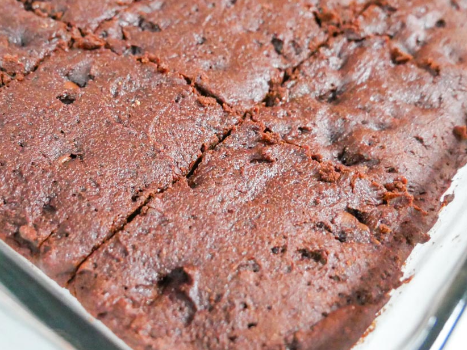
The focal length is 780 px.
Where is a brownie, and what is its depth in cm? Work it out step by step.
Pixel: (247, 266)
Edges: (88, 310), (411, 208)
Apparent size = sqrt((411 - 88)**2 + (310 - 208)**2) = 339 px
Real size ~ 8.3 cm
Distance from the camera = focal length * real size / apparent size = 780 * 8.3 / 339 = 19.1 cm
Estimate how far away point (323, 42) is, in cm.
25.0
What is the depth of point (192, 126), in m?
0.220
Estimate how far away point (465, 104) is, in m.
0.237
